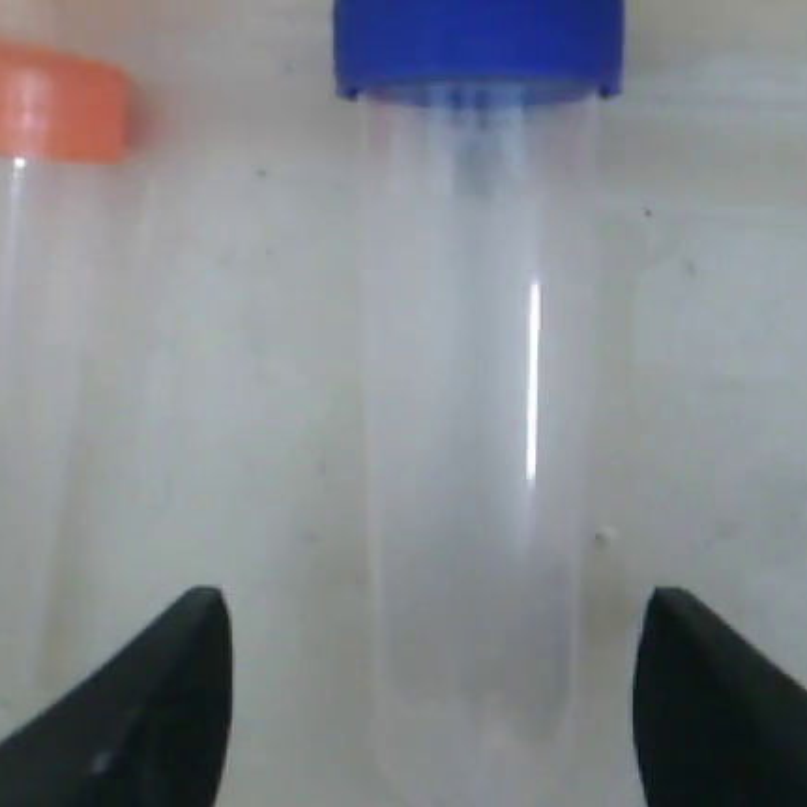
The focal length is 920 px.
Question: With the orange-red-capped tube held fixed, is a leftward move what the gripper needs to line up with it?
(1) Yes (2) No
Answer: (1)

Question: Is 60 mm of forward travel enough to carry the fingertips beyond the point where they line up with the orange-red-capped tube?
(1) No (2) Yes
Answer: (2)

